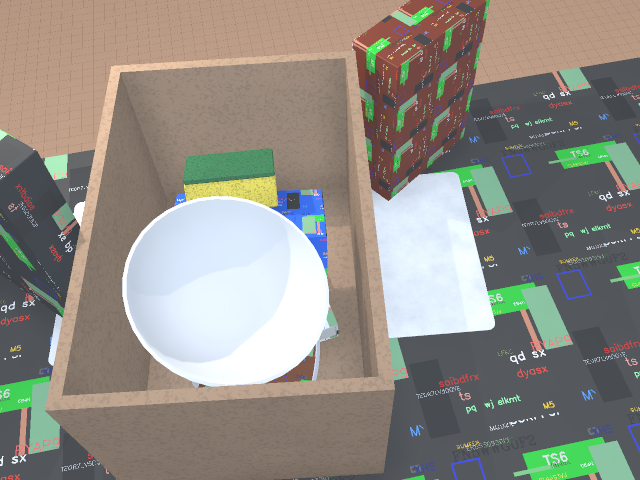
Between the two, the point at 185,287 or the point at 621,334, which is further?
the point at 621,334

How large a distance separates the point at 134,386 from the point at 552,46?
6.628 feet

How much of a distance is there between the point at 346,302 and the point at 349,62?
10.74 inches

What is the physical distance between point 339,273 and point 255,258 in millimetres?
198

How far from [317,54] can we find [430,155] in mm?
244

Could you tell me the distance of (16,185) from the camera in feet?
1.856

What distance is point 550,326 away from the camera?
76.1 cm

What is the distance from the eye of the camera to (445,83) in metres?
0.790

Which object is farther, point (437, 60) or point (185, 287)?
point (437, 60)

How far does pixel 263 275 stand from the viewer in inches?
24.76

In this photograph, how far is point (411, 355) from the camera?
2.453 ft

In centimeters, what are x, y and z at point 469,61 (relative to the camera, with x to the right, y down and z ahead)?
(17.9, -21.4, 80.2)

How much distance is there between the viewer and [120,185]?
68.1cm

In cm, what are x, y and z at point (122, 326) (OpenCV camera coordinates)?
(-19.5, 8.5, 65.9)

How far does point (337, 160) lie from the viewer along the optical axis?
0.837m

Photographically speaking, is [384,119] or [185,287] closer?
[185,287]

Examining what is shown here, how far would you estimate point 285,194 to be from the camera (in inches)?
27.84

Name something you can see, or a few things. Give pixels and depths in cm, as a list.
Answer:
- box [417,85]: 74.1 cm
